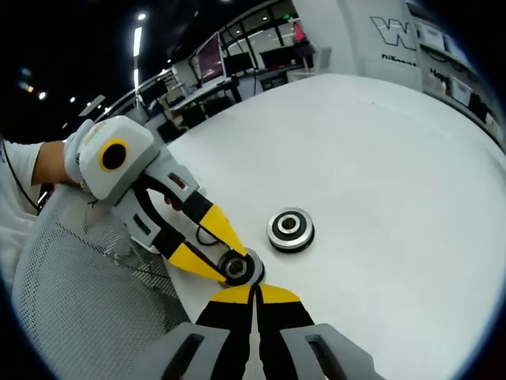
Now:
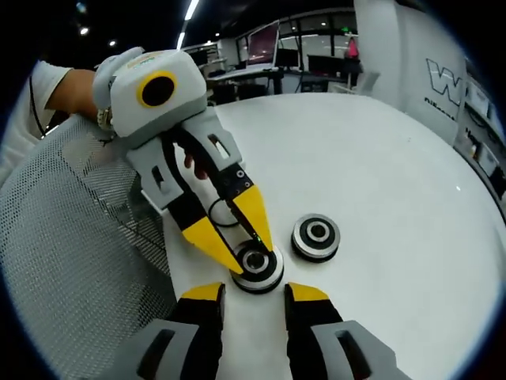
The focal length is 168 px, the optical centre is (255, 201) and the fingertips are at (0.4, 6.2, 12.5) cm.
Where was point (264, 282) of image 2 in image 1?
[248, 283]
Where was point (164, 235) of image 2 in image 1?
[166, 267]
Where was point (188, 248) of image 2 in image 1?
[182, 272]
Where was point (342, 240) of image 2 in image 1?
[318, 224]
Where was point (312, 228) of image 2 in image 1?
[283, 223]
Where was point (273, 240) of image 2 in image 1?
[247, 244]
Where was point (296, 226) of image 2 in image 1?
[268, 225]
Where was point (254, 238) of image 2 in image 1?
[229, 249]
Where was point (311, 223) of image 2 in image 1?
[281, 218]
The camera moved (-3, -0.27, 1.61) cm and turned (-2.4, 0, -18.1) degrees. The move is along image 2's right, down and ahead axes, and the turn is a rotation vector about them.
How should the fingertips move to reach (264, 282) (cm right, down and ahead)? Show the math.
Match in image 1: (248, 283)
Lens distortion: too large to triangulate
Estimated depth ≈ 10.9 cm
Right of the camera ≈ 0.7 cm
Down from the camera ≈ 5.8 cm
Offset = (right, down, depth) − fingertips = (0.7, 5.8, 10.9) − (0.4, 6.2, 12.5) = (0.3, -0.4, -1.6) cm
Would the fingertips close on that exact spot? yes
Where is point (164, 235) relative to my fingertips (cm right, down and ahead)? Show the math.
Match in image 1: (166, 267)
Lens distortion: too large to triangulate
Estimated depth ≈ 15.9 cm
Right of the camera ≈ -9.7 cm
Down from the camera ≈ 3.7 cm
Offset = (right, down, depth) − fingertips = (-9.7, 3.7, 15.9) − (0.4, 6.2, 12.5) = (-10.1, -2.5, 3.4) cm
Would the fingertips close on that exact spot? no
